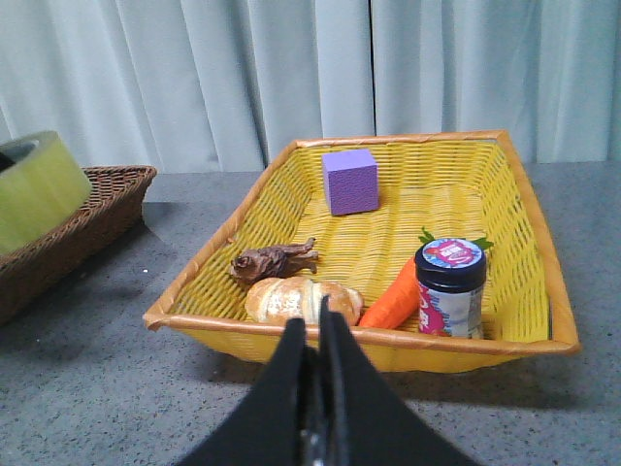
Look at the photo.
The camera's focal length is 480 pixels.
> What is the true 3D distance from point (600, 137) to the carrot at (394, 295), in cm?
49.5 centimeters
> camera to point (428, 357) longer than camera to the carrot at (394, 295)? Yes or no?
no
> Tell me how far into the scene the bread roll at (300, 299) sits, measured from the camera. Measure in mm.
359 millimeters
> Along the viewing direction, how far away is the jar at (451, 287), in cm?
32.6 centimeters
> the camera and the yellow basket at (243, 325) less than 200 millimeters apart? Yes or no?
no
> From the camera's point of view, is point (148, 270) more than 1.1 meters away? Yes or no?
no
